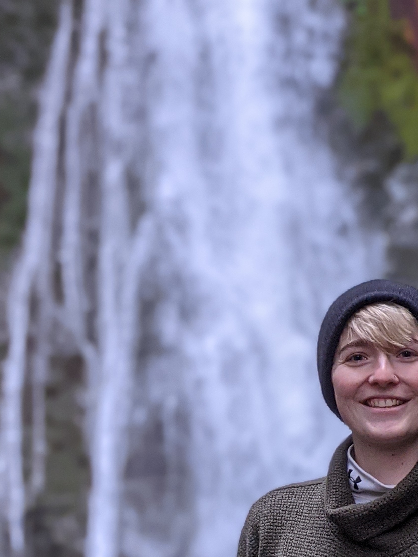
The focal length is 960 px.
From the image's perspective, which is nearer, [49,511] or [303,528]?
[303,528]

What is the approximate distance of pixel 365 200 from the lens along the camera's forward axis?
19.9 ft

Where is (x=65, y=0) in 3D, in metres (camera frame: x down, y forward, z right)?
(-1.79, 6.44, -0.92)

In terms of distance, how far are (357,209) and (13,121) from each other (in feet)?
7.45

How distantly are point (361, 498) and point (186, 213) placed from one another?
501 centimetres

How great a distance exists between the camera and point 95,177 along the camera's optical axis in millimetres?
6408

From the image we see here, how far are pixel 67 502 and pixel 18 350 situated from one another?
1.01 metres

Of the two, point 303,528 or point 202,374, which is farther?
point 202,374

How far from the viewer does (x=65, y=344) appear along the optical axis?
244 inches

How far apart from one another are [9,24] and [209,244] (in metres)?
1.90

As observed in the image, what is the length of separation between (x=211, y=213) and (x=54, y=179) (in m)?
1.04

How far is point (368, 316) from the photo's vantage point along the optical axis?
1.38m

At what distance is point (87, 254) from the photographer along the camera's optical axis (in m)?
6.36

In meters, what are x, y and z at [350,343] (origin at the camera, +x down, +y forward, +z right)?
(0.10, 1.40, 0.21)

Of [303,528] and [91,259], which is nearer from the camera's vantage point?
[303,528]

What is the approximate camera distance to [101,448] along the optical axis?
19.7ft

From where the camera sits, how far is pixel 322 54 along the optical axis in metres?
6.12

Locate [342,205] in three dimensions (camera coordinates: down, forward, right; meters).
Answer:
(-0.47, 6.13, 0.85)

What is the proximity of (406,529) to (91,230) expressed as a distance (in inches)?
206

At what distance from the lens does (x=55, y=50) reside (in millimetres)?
6395

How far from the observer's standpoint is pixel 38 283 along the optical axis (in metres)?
6.23
